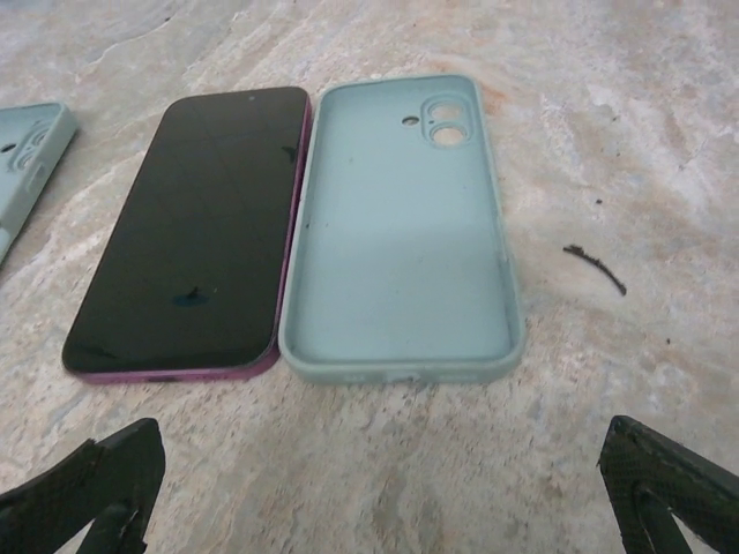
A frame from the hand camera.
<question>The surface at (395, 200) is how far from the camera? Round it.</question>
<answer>18 centimeters.</answer>
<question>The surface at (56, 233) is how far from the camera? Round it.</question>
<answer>19 centimeters.</answer>
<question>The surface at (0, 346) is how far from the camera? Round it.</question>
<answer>16 centimeters.</answer>
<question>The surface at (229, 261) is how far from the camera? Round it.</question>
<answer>16 centimeters.</answer>
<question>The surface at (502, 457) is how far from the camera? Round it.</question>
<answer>12 centimeters.</answer>
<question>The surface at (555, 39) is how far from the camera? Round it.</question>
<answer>24 centimeters.</answer>
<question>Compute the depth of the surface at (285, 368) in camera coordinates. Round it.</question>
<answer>14 centimeters.</answer>
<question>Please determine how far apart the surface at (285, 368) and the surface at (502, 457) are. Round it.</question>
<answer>7 centimeters.</answer>
